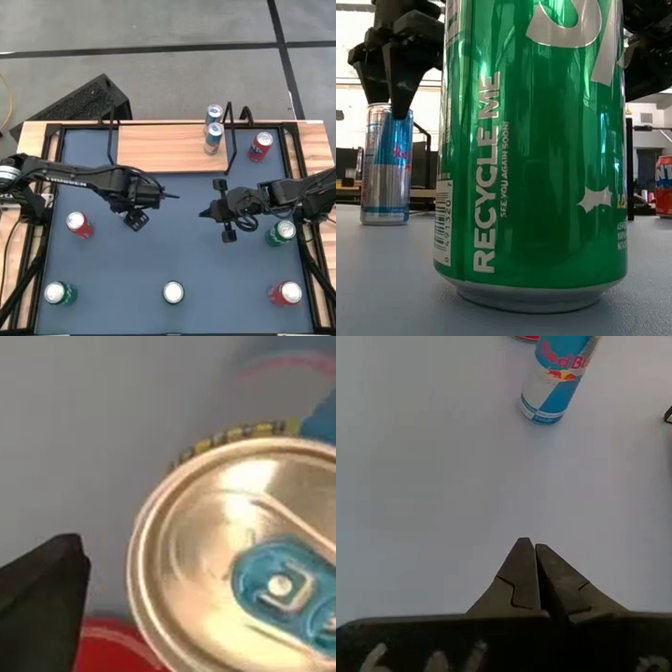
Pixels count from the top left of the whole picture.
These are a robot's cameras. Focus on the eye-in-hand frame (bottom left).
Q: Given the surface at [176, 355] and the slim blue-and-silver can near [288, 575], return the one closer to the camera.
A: slim blue-and-silver can near [288, 575]
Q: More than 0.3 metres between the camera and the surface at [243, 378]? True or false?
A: False.
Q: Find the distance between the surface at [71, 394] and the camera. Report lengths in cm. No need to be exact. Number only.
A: 23
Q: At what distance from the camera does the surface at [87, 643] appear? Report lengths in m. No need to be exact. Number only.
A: 0.25
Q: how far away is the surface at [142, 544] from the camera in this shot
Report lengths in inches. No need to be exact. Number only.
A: 4
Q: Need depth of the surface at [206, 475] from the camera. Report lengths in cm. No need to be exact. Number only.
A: 10
